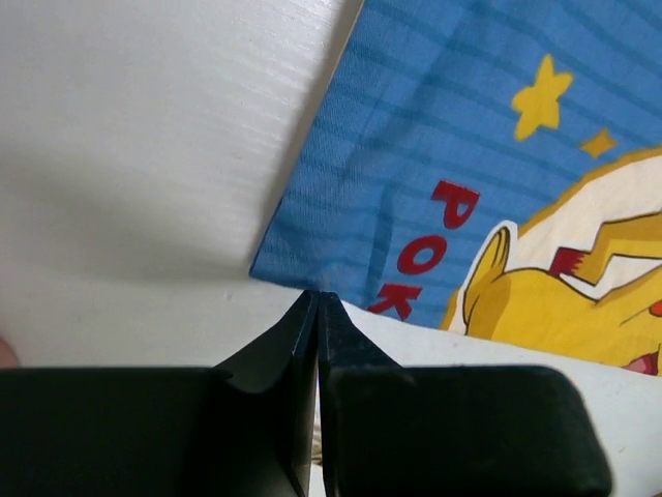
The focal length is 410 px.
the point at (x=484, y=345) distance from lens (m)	0.206
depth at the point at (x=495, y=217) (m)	0.163
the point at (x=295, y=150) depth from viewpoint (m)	0.130
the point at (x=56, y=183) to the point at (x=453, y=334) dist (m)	0.170
